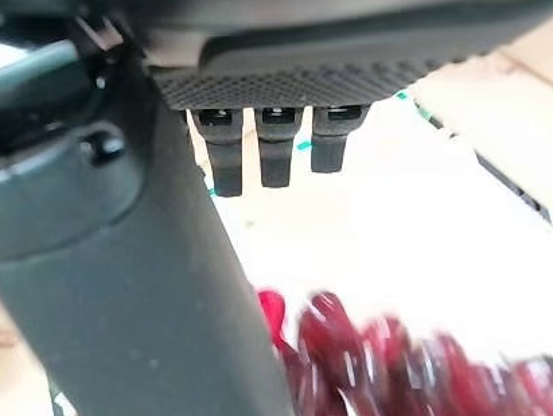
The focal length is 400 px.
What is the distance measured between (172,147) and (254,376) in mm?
47

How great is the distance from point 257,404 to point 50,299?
0.047 meters

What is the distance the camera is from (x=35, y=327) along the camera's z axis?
0.183 ft

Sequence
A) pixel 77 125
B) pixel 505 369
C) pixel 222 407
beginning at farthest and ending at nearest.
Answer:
pixel 505 369
pixel 222 407
pixel 77 125

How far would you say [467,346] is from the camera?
0.639ft

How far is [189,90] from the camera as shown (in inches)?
2.84

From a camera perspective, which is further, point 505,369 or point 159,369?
point 505,369

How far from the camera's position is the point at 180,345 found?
64 mm

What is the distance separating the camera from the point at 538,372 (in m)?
0.156

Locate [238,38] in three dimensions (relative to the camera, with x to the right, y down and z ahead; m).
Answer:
(-0.005, -0.023, 0.056)

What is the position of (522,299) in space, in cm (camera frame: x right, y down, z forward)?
(11.2, 4.3, 20.1)

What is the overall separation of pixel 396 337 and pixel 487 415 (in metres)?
0.038

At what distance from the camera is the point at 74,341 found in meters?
0.057

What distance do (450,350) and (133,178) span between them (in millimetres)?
148

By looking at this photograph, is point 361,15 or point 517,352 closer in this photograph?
point 361,15

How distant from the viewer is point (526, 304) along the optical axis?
19.9cm

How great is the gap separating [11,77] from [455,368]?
164 mm

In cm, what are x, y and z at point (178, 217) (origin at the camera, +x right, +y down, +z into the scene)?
(-1.5, 0.1, 5.9)

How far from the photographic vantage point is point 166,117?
60 mm

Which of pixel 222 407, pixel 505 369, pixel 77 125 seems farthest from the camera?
pixel 505 369

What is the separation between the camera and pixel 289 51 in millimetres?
59
